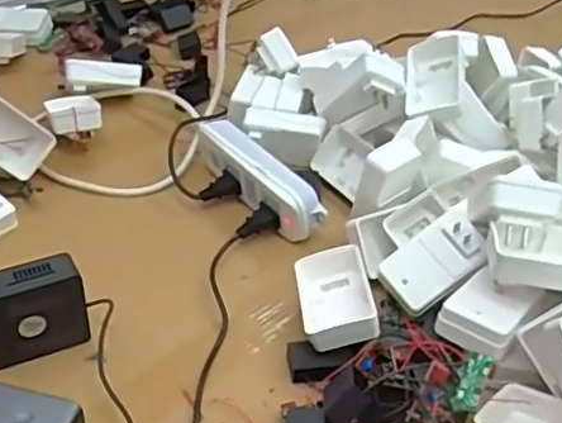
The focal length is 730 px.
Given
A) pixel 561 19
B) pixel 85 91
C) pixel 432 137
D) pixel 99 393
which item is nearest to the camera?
pixel 99 393

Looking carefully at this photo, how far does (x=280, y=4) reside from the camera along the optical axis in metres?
1.136

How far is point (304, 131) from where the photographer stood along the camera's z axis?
2.468 feet

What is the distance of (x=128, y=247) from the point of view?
673 mm

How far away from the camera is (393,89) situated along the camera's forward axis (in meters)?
0.728

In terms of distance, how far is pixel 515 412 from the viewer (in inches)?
20.95

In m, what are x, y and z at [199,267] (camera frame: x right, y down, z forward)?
(-0.072, 0.050, 0.639)

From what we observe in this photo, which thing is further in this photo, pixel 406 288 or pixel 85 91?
pixel 85 91

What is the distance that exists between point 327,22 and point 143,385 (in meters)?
0.735

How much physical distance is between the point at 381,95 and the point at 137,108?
0.964ft

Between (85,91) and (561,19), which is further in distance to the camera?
(561,19)

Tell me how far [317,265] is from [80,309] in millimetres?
196

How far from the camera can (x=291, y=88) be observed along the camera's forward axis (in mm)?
809

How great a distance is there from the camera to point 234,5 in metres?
1.127

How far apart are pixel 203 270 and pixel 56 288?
0.147m

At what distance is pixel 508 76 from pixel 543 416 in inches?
15.07

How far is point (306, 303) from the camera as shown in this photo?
589mm

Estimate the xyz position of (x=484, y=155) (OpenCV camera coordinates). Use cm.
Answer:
(19.6, -5.4, 71.6)

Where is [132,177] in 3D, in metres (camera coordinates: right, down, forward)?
(-0.153, -0.034, 0.743)

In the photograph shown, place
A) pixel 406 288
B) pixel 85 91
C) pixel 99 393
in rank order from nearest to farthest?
pixel 99 393
pixel 406 288
pixel 85 91

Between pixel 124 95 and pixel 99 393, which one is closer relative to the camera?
pixel 99 393

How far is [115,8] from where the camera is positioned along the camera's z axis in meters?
1.037

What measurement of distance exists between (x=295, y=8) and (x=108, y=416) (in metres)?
0.795
